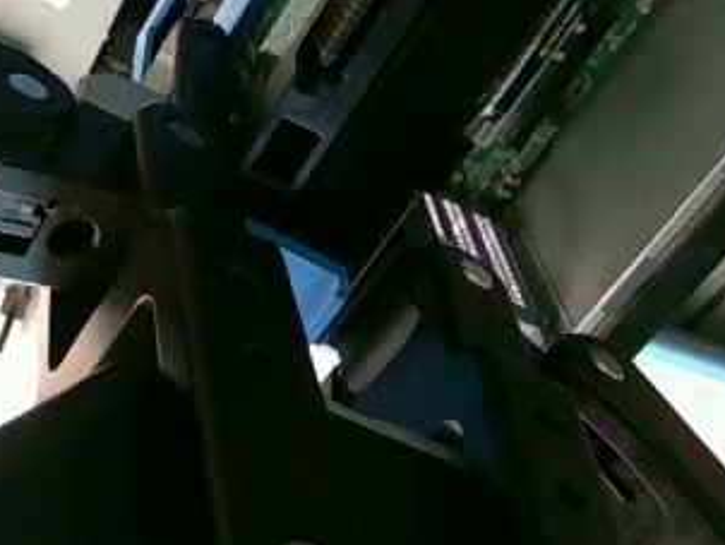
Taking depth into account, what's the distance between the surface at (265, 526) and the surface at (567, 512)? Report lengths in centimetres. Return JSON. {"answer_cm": 3.3}
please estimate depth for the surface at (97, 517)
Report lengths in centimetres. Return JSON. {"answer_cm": 7.0}
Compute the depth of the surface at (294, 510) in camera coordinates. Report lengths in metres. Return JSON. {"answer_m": 0.073}
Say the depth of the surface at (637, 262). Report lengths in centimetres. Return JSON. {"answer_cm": 40.8}
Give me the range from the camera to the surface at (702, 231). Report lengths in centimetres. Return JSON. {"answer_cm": 39.7}
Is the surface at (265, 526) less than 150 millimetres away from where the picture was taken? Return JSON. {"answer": true}
